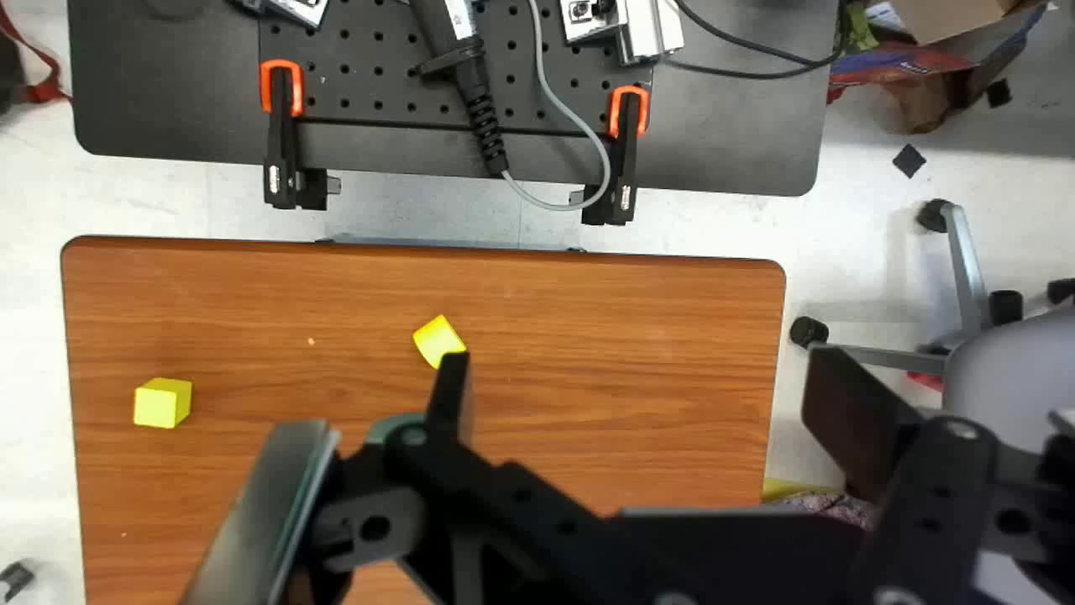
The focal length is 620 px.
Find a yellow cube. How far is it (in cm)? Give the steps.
Location: (162, 396)
Edges: (159, 427), (165, 378)
Apparent size = √((165 − 159)² + (427 − 378)²) = 49 px
Real size ≈ 3.7 cm
Distance from the camera = focal length × real size / apparent size = 620 × 3.7 / 49 = 46.8 cm
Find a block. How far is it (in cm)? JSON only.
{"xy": [442, 339], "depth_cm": 49.0}
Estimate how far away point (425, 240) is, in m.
1.22
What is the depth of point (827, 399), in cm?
15.1
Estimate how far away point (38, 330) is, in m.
1.14
